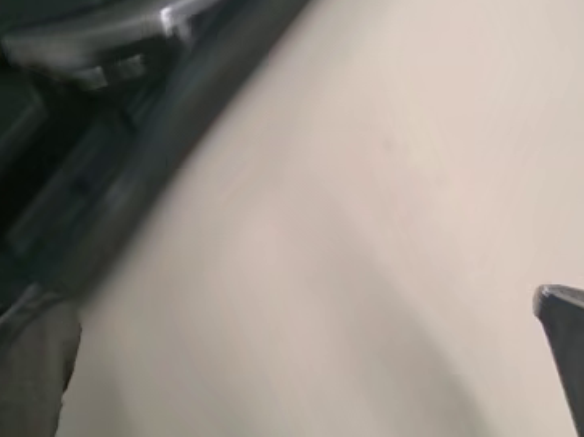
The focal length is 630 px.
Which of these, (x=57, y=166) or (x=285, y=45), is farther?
(x=285, y=45)

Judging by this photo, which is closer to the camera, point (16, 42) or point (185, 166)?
point (16, 42)

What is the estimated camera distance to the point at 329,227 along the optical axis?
166 mm

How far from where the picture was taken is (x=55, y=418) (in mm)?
88

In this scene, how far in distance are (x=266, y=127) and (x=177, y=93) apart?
0.130 feet

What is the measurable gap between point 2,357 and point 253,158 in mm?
114

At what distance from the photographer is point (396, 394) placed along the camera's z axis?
0.144 meters

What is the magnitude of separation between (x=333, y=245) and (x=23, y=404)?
0.331 feet

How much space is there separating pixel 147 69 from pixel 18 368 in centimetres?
8.9

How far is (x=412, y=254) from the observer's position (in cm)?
16.0

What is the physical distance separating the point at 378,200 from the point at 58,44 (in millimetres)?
87

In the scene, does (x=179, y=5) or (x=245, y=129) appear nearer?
(x=179, y=5)

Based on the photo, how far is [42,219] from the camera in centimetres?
13.6

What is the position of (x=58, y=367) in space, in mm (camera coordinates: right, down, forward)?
(-35, 22, 91)

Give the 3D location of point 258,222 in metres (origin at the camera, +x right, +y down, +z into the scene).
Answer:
(-0.009, 0.001, 0.168)

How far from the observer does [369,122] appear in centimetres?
17.9

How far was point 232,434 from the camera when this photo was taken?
0.473ft

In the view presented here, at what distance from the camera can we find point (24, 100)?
0.147 metres

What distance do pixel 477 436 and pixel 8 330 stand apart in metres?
0.104

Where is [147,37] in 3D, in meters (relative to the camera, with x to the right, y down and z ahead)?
(-0.033, -0.041, 0.142)

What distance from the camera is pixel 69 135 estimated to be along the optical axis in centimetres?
14.5
